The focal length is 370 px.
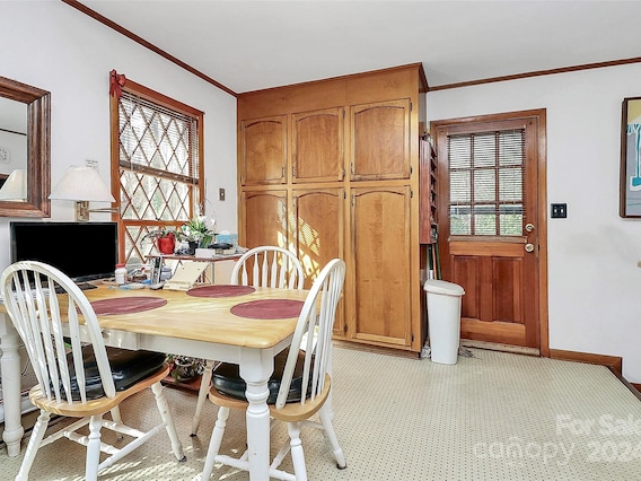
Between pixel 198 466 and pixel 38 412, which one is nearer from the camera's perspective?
pixel 198 466

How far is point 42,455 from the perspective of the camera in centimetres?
171

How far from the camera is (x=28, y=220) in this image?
1.92 metres

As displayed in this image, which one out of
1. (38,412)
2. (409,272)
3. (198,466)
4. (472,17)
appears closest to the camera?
(198,466)

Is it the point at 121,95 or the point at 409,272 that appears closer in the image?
the point at 121,95

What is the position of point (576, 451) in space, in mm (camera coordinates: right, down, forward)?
(1243, 1025, 1822)

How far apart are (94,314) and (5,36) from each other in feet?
5.26

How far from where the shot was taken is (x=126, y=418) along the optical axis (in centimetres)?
205

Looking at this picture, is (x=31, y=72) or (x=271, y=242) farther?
(x=271, y=242)

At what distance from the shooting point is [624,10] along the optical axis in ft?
7.47

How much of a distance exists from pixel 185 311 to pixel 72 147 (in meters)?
1.38

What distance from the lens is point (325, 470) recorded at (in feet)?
5.39

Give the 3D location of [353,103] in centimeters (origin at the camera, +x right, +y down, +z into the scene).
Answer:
(29, -120, 322)

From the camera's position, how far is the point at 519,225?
3.30 m

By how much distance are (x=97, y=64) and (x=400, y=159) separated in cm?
225

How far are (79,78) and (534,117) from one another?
3456mm

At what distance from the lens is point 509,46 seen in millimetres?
2728

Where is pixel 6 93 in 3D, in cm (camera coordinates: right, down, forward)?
(-159, -74, 181)

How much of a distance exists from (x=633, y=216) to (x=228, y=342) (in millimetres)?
3304

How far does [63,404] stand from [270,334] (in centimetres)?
85

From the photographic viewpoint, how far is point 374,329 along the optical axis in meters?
3.20

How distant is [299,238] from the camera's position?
11.4 ft

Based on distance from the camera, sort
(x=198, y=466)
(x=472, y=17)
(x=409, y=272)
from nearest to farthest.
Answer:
(x=198, y=466) → (x=472, y=17) → (x=409, y=272)
